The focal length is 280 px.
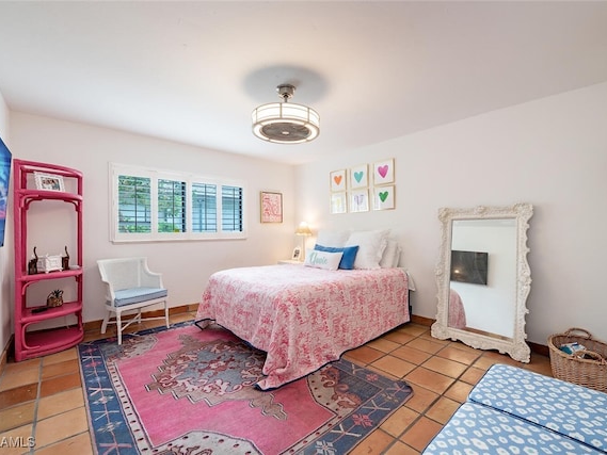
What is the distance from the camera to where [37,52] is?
196 cm

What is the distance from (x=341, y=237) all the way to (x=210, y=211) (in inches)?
80.7

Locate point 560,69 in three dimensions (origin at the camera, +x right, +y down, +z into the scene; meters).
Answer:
(2.00, -1.23, 2.18)

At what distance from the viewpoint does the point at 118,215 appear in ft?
11.5

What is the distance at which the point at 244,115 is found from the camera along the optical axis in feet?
9.87

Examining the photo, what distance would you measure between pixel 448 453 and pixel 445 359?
187 centimetres

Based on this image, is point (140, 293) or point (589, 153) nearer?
point (589, 153)

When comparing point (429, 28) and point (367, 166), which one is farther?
point (367, 166)

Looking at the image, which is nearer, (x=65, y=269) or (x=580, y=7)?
(x=580, y=7)

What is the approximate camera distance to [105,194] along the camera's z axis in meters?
3.41

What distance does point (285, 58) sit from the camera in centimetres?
202

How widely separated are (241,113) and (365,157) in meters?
1.98

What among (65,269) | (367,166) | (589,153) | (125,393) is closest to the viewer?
(125,393)

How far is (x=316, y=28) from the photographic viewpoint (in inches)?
67.9

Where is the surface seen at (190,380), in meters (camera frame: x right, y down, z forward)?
(-0.87, 1.19, 2.16)

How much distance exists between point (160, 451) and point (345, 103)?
117 inches

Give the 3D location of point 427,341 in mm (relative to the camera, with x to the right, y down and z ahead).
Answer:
(1310, 1208, 2963)

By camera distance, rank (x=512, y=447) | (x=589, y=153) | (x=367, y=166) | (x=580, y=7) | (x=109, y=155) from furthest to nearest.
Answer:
1. (x=367, y=166)
2. (x=109, y=155)
3. (x=589, y=153)
4. (x=580, y=7)
5. (x=512, y=447)

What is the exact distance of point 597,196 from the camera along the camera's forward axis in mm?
2389

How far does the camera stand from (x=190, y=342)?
9.48ft

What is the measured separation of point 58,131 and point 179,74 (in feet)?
6.48

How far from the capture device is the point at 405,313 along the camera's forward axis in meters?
3.41

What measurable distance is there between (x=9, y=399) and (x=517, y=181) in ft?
14.9
